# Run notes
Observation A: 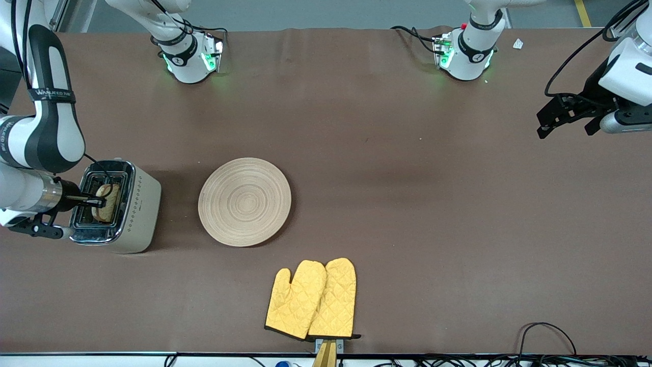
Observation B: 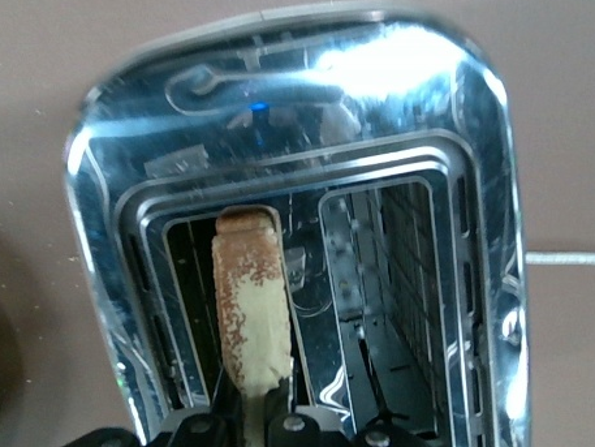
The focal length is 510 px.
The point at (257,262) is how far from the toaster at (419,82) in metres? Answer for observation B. 0.072
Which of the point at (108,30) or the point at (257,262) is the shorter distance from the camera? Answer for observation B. point at (257,262)
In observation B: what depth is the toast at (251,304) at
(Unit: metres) 0.144
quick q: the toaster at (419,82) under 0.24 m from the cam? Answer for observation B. Yes
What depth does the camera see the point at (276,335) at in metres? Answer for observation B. 0.143
